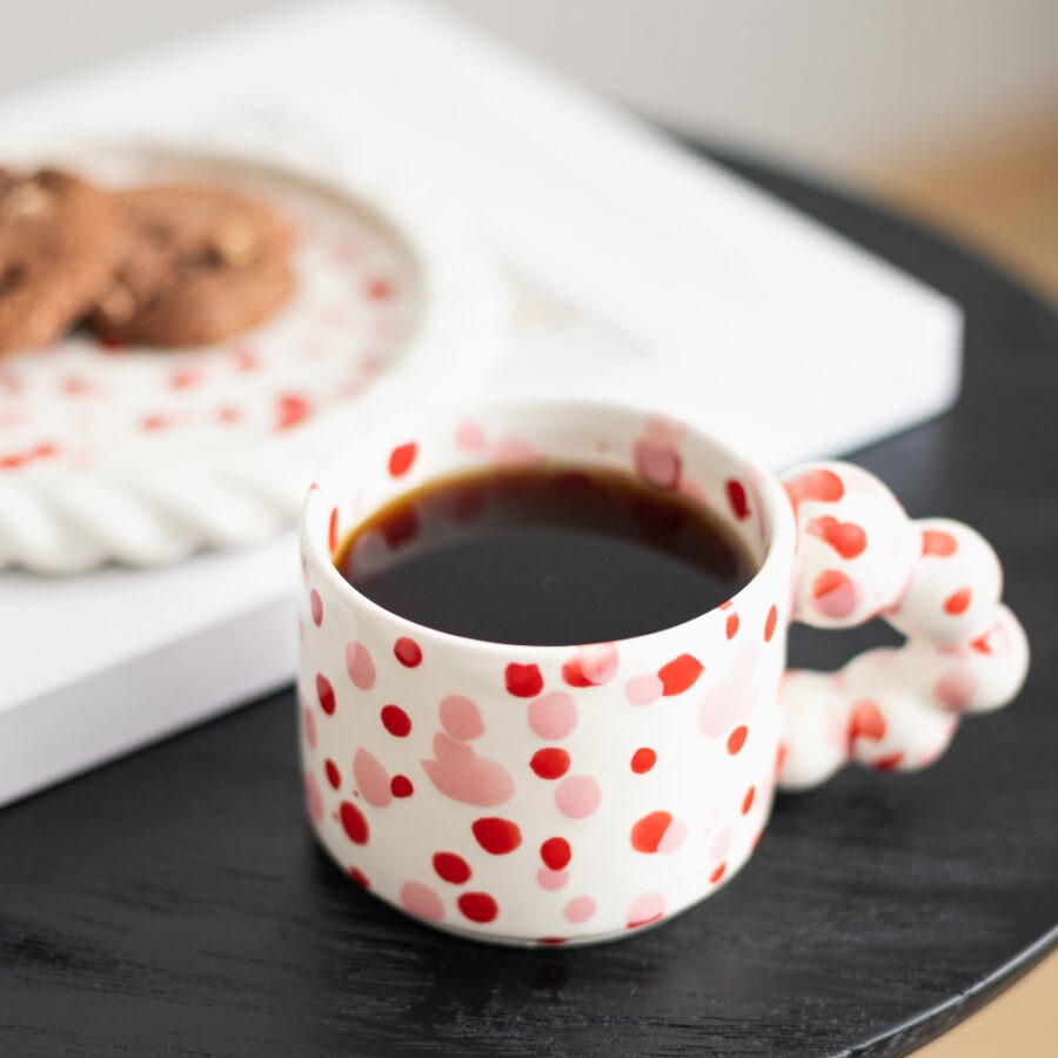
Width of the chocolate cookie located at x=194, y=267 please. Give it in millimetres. 51 mm
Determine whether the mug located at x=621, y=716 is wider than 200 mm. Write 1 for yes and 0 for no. 0
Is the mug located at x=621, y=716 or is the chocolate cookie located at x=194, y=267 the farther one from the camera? the chocolate cookie
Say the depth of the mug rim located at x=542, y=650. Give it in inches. 16.2 in
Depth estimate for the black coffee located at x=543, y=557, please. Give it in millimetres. 459 mm
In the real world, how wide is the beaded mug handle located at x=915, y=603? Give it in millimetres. 40 mm
